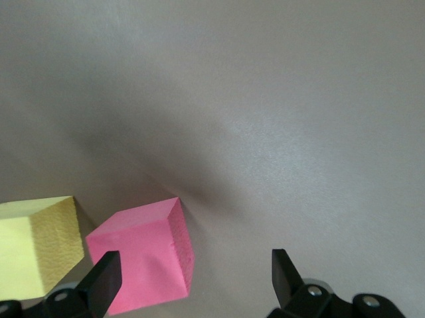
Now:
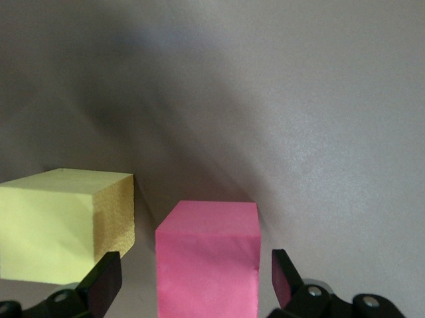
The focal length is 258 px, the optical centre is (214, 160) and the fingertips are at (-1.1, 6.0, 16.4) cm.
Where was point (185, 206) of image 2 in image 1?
[118, 214]
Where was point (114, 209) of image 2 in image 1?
[55, 227]
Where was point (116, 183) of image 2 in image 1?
[54, 205]
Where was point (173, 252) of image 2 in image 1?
[103, 251]
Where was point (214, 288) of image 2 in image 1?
[144, 271]
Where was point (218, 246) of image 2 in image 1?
[138, 235]
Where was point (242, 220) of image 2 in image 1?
[159, 211]
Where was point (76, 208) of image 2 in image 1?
[13, 230]
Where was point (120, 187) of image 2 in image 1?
[59, 207]
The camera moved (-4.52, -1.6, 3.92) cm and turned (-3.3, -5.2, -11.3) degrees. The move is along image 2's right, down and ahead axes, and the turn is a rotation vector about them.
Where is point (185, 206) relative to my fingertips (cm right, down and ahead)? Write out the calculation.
Match in image 1: (118, 214)
Lens distortion: small
With the camera's turn undone = (118, 214) rotated by (3.3, 5.2, 11.3) degrees = (138, 181)
Disparity in x = 138 - 185 = -47 px
Pixels from centre = 138 - 214 = -76 px
Depth = (focal length · move right - pixels from centre · move ahead) / disparity = (258 · (-4.52) - (-76) · 3.92) / (-47) = (-1166.16 - (-297.92)) / (-47) = -868.24 / (-47) = 18.5 cm
Right of the camera = (x - centre x) · depth / focal length = (185 - 214) · 18.5 / 258 = -2.1 cm
Down from the camera = (y - centre y) · depth / focal length = (206 - 160) · 18.5 / 258 = 3.3 cm
From the fingertips = (right, down, depth) - fingertips = (-2.1, 3.3, 18.5) - (-1.1, 6.0, 16.4) = (-1.0, -2.7, 2.1) cm
Between the fingers? no
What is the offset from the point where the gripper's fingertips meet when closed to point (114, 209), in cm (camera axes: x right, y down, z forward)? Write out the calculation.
Match in image 1: (55, 227)
Lens distortion: small
With the camera's turn undone = (55, 227) rotated by (3.3, 5.2, 11.3) degrees = (79, 180)
Disparity in x = 79 - 114 = -35 px
Pixels from centre = 79 - 214 = -135 px
Depth = (focal length · move right - pixels from centre · move ahead) / disparity = (258 · (-4.52) - (-135) · 3.92) / (-35) = (-1166.16 - (-529.2)) / (-35) = -636.96 / (-35) = 18.2 cm
Right of the camera = (x - centre x) · depth / focal length = (114 - 214) · 18.2 / 258 = -7.1 cm
Down from the camera = (y - centre y) · depth / focal length = (209 - 160) · 18.2 / 258 = 3.5 cm
From the fingertips = (right, down, depth) - fingertips = (-7.1, 3.5, 18.2) - (-1.1, 6.0, 16.4) = (-6.0, -2.5, 1.8) cm
Between the fingers? no
